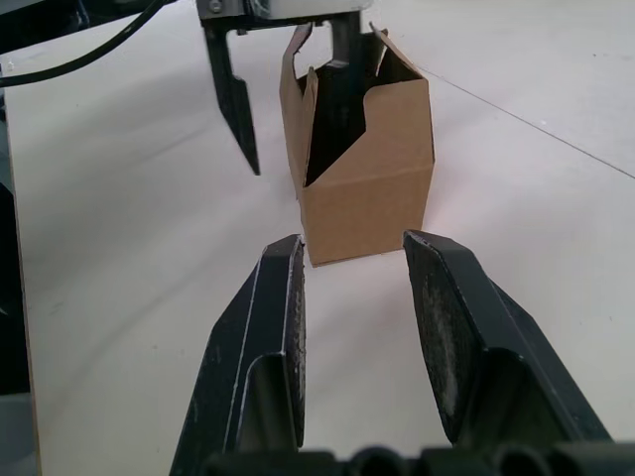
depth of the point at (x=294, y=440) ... 6.9 cm.
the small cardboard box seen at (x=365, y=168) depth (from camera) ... 18.9 cm.
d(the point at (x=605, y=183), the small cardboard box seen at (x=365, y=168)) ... 20.0 cm.
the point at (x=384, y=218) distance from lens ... 20.9 cm.
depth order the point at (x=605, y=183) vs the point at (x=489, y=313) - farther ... The point at (x=605, y=183).
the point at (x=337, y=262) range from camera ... 22.7 cm.
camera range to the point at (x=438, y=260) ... 7.7 cm.
